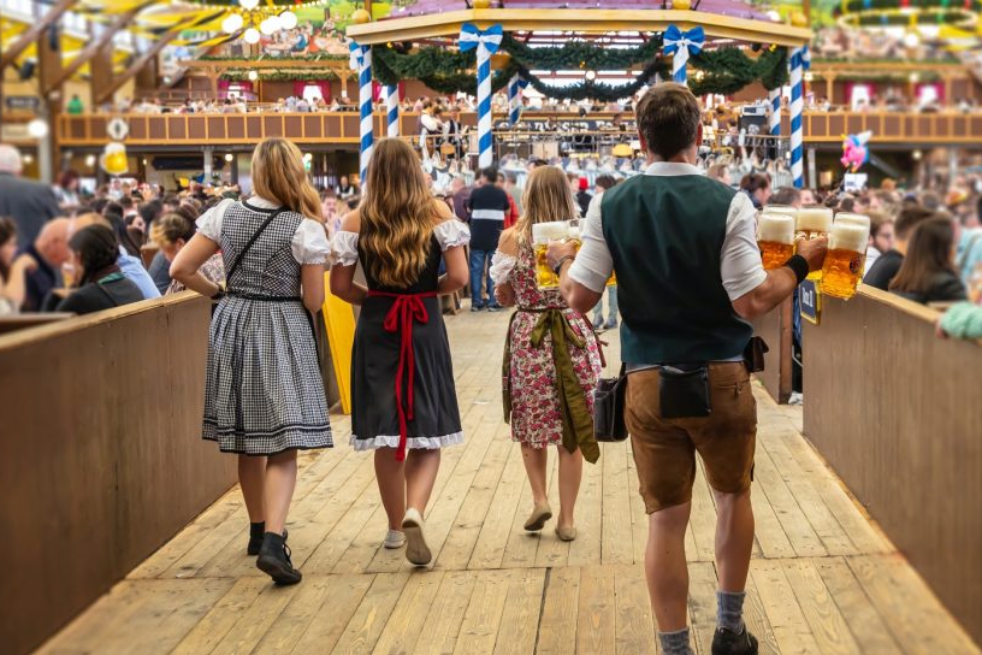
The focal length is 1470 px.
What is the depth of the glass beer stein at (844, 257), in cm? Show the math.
Opposite edges: (852, 215), (838, 298)
Real size: about 19.4 cm
Size in the image = sqrt((852 - 838)^2 + (298 - 215)^2) = 84 px
Depth = focal length * real size / size in the image = 1470 * 19.4 / 84 = 339.5 cm
